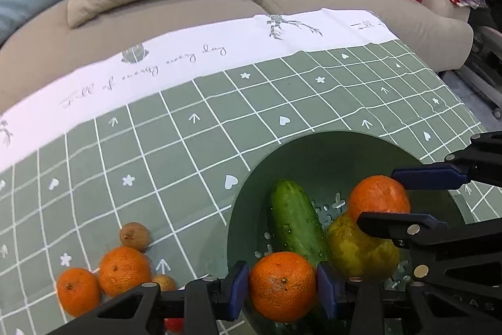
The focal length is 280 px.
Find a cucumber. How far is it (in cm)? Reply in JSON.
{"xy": [296, 221], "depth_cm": 20.9}
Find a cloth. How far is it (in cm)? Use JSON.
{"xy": [173, 139], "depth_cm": 29.0}
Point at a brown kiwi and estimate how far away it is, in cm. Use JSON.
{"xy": [136, 236], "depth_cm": 21.3}
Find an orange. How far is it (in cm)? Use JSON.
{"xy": [283, 285], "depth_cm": 13.9}
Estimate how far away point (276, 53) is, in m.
0.40
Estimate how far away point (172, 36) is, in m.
0.39
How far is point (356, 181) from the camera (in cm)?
26.1
